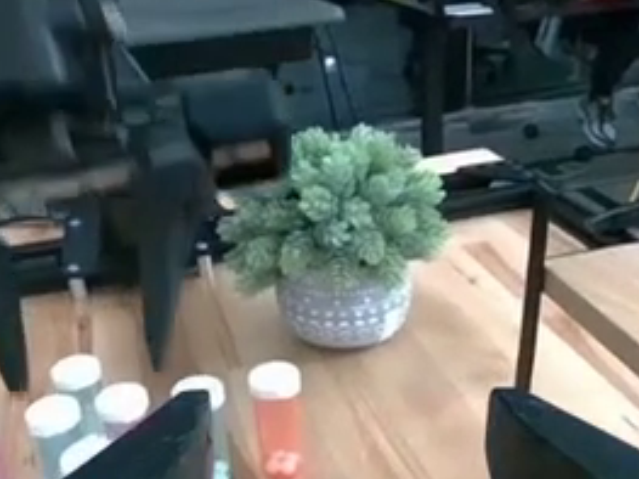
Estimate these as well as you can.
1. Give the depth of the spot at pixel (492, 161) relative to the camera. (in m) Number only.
0.809
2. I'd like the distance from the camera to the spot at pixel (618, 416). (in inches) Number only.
17.8
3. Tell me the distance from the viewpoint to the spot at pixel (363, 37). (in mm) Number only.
3768
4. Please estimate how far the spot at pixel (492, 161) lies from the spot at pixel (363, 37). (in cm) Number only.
308.2
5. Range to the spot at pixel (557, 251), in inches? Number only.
25.9
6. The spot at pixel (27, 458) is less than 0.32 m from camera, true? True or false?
false
